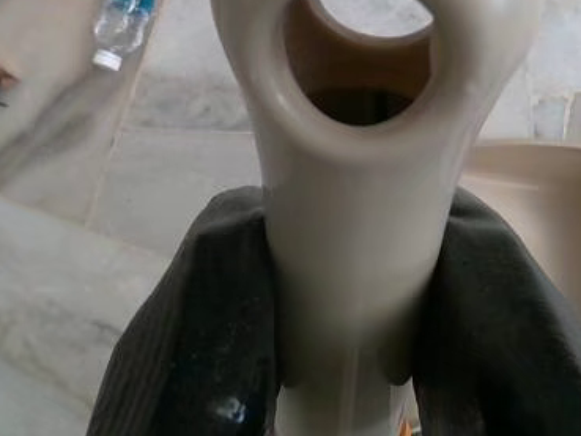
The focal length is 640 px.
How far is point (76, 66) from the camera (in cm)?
70.7
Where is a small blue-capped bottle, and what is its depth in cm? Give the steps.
Pixel: (126, 10)
Edges: (104, 1), (150, 17)
Span in the image = sqrt((150 - 104)**2 + (17 - 1)**2) = 49 px
Physical span ~ 5.0 cm
Depth = focal length * physical span / span in the image = 640 * 5.0 / 49 = 65.3 cm
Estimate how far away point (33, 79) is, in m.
0.71
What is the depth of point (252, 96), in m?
0.06
